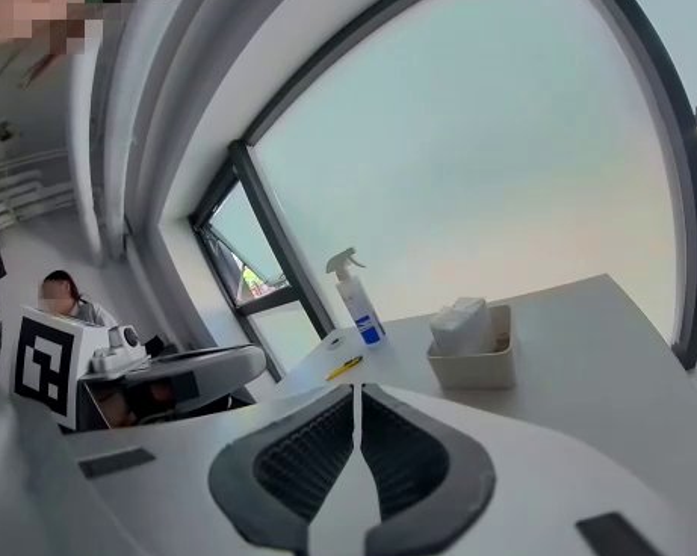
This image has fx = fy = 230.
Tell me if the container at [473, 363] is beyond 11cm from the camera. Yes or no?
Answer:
yes
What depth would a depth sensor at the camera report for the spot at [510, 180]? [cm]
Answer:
61.1
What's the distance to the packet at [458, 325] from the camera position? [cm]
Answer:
29.0
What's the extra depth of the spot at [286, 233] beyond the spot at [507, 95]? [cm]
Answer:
66.9
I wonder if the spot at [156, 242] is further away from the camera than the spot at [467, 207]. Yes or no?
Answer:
yes
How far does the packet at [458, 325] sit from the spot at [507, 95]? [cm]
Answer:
76.1
